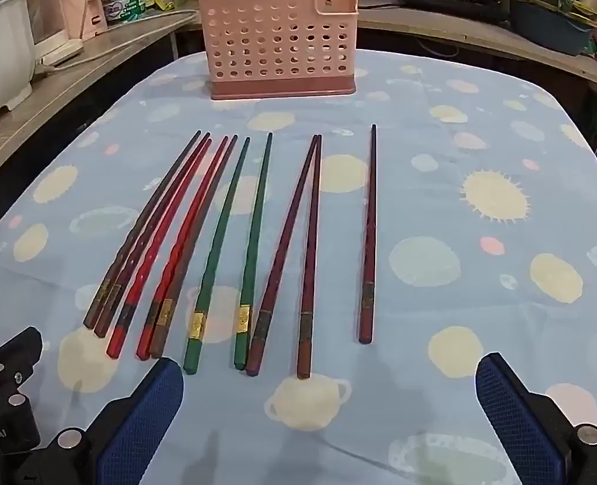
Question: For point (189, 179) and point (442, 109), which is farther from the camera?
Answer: point (442, 109)

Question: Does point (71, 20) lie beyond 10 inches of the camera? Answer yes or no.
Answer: yes

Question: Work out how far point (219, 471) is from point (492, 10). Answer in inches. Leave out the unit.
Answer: 40.0

